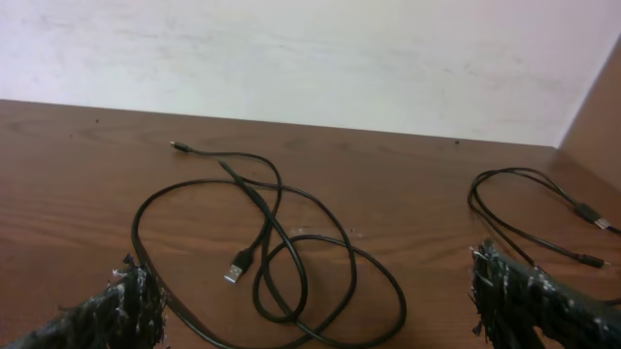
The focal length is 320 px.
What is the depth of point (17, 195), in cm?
35.8
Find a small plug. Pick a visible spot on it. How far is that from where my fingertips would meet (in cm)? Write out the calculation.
Where the fingertips would meet: pixel (307, 288), depth: about 9.5 cm
Small plug: pixel (243, 262), depth: about 30.4 cm
Forward = object depth - fingertip depth = 30.4 - 9.5 = 20.9 cm
Right of the fingertips: about -6.2 cm
Down from the fingertips: about 5.1 cm
Distance = sqrt(forward^2 + right^2 + down^2) = sqrt(20.9^2 + (-6.2)^2 + 5.1^2) = 22.4 cm
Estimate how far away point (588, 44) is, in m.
0.551
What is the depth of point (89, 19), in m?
0.518
